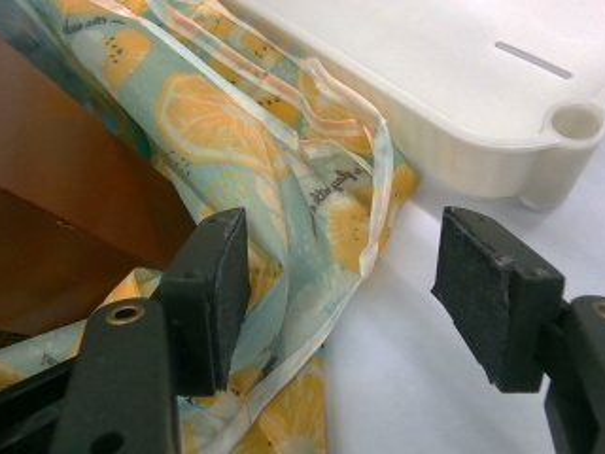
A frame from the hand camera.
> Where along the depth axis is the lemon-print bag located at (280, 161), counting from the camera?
roughly 132 mm
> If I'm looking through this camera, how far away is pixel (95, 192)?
roughly 111 mm
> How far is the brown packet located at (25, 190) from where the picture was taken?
roughly 89 mm
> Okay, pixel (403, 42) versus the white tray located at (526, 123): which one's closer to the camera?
the white tray located at (526, 123)
